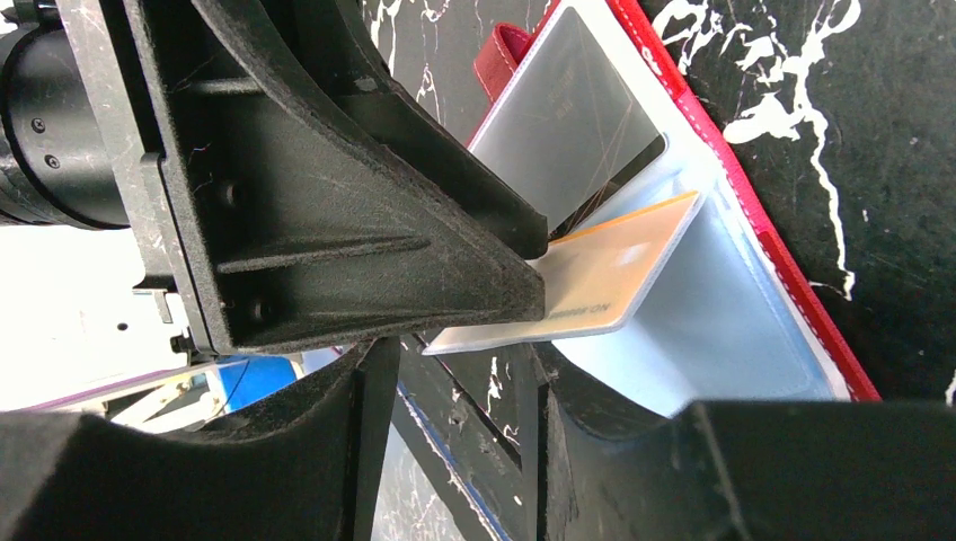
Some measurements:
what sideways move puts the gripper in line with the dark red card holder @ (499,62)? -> Roughly 1.7 cm to the right for the dark red card holder @ (499,62).
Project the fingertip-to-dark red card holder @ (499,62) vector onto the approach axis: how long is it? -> Approx. 9.7 cm.
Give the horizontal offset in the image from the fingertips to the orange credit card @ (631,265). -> Roughly 4.4 cm to the right.
